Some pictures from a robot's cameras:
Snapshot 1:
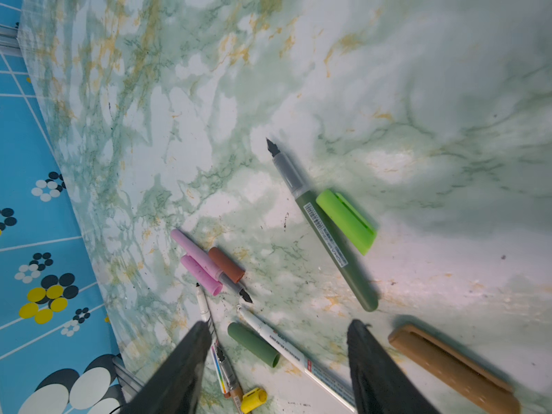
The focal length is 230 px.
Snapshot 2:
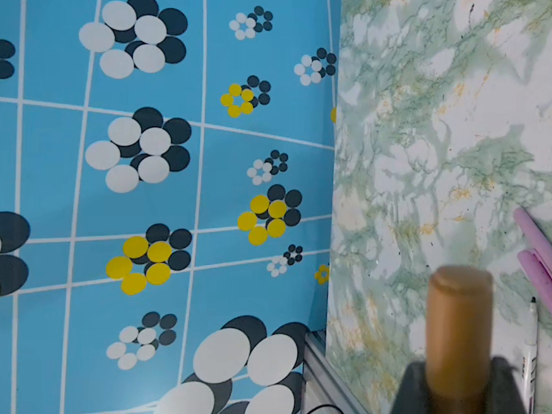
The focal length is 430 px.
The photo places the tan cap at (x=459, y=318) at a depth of 7.4 cm.
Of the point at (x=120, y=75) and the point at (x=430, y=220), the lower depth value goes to the point at (x=430, y=220).
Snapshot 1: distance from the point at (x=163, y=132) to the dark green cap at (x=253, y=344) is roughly 21.7 cm
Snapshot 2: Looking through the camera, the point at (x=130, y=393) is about 75.7 cm away.
